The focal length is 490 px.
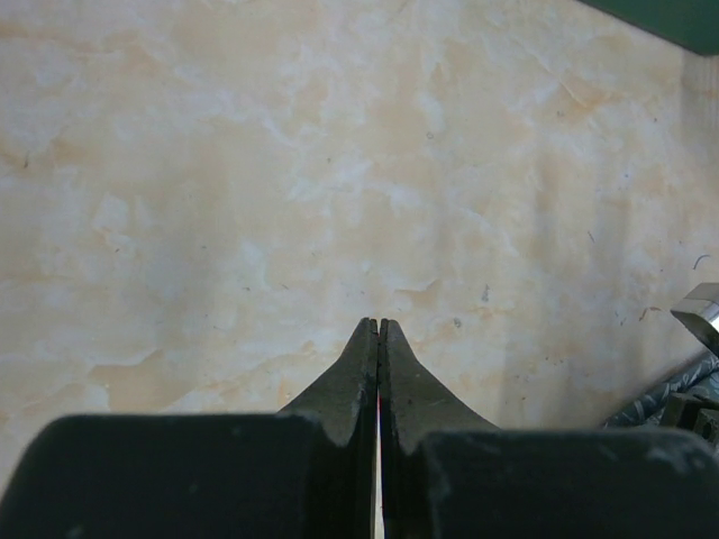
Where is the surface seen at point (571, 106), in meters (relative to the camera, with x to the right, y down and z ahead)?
(0.142, -0.109, 0.318)

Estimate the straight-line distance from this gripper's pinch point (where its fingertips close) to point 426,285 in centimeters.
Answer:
12.8

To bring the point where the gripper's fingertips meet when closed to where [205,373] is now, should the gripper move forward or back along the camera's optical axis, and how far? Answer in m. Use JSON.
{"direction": "forward", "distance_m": 0.083}

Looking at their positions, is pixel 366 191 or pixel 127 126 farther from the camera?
pixel 366 191

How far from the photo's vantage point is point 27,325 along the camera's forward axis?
211mm

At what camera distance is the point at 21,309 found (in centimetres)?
21.1

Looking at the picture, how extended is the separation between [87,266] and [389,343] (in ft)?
0.53

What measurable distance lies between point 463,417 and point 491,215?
226 millimetres

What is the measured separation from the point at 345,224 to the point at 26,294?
0.486ft

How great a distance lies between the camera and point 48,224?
217mm

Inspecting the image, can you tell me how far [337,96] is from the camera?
0.27m

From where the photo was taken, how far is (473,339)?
279 millimetres

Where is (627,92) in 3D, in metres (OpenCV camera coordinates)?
(0.191, -0.126, 0.336)

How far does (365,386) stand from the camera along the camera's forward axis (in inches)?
3.79

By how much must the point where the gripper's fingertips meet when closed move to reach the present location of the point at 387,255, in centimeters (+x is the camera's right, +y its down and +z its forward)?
(0.9, -2.7, 11.7)

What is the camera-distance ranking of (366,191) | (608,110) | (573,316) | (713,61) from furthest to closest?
1. (713,61)
2. (608,110)
3. (573,316)
4. (366,191)

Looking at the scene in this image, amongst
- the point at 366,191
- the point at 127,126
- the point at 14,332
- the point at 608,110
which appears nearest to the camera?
the point at 14,332

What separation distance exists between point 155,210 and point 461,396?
188mm

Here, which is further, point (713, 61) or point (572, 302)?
point (713, 61)

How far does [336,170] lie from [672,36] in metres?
0.28

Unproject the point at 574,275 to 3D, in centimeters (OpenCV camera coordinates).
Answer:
(13.9, 0.4, 30.6)

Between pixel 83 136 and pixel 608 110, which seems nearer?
pixel 83 136

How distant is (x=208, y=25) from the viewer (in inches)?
9.70

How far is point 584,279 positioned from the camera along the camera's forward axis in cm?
30.9

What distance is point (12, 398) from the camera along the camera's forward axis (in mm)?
208

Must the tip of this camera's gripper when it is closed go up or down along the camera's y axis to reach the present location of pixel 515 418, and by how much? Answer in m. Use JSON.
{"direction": "down", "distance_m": 0.069}

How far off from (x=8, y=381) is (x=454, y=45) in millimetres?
288
